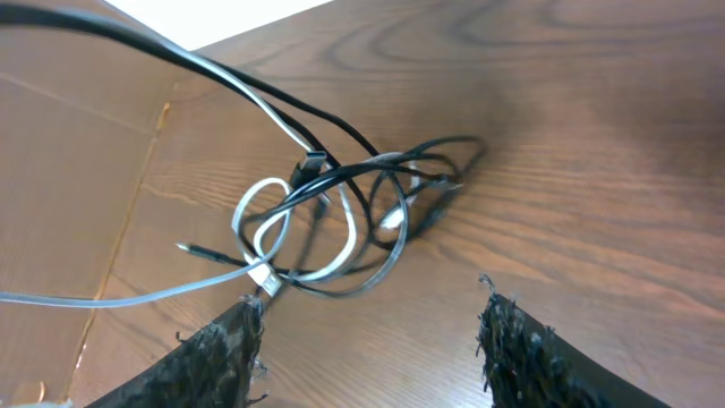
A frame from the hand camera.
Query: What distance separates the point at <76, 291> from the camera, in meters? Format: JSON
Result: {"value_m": 0.768}
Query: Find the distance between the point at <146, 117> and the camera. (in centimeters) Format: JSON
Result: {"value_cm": 83.1}
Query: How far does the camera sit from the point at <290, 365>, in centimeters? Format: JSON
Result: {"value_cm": 41.4}
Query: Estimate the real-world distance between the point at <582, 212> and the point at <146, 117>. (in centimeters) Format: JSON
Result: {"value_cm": 87.9}
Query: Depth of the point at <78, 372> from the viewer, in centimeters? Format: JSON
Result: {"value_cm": 76.3}
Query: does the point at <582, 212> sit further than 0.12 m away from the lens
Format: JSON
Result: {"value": true}
